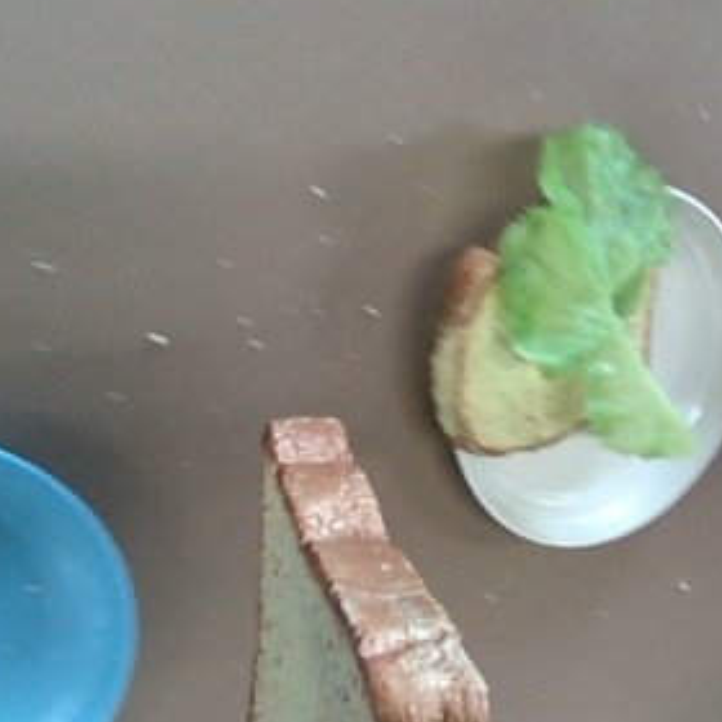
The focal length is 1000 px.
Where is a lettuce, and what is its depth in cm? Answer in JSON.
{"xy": [584, 251], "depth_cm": 44.0}
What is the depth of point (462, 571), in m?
0.546
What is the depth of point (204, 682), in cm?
48.0
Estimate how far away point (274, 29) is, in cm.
39.5
